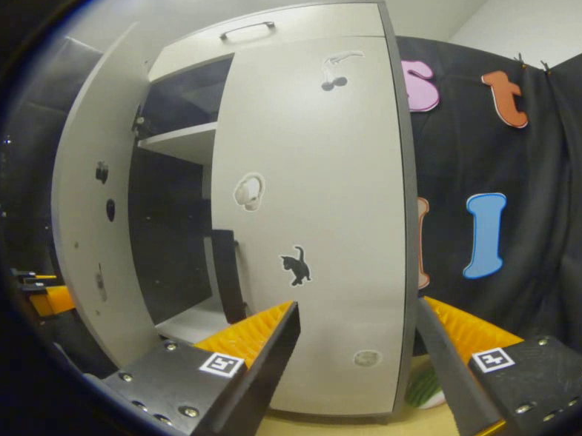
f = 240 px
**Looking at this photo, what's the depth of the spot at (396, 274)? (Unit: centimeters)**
I'd say 27.7 cm.

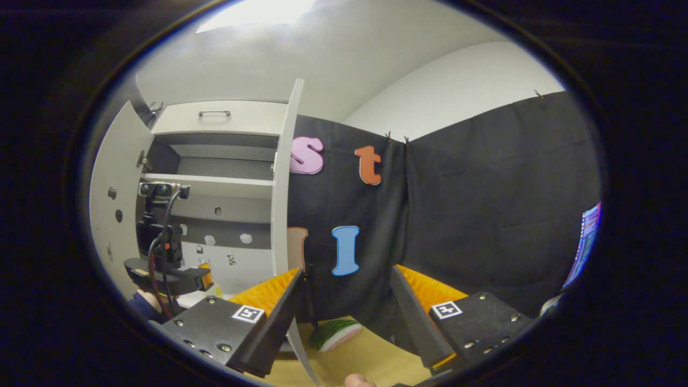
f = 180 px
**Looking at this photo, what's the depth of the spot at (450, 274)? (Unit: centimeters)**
I'd say 68.1 cm.

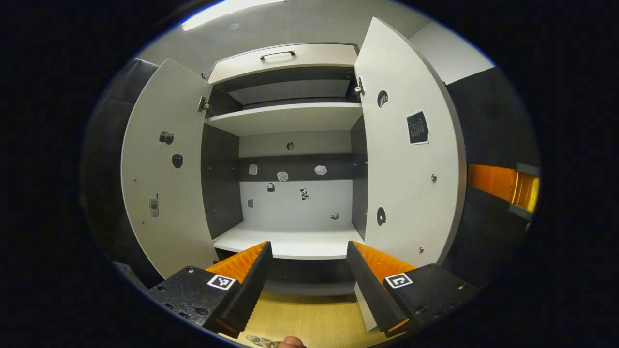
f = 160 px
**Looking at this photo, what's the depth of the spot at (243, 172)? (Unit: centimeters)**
I'd say 63.1 cm.

